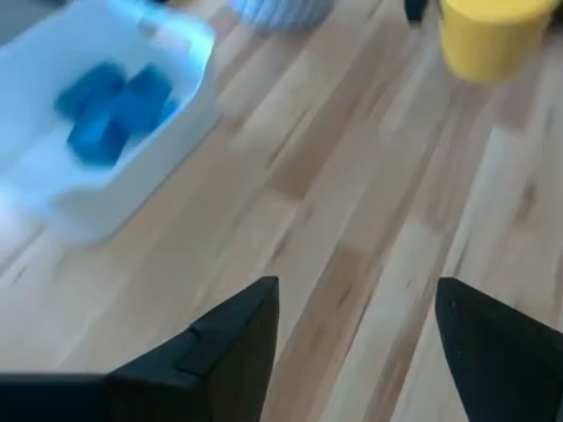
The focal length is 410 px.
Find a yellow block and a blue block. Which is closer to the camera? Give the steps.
Yellow block: pixel (492, 29), depth ≈ 9.7 cm
Blue block: pixel (102, 81), depth ≈ 37.9 cm
Compare the depths: 9.7 < 37.9
Answer: yellow block
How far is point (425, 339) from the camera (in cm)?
30.3
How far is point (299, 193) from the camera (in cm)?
36.3
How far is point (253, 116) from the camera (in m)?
0.407
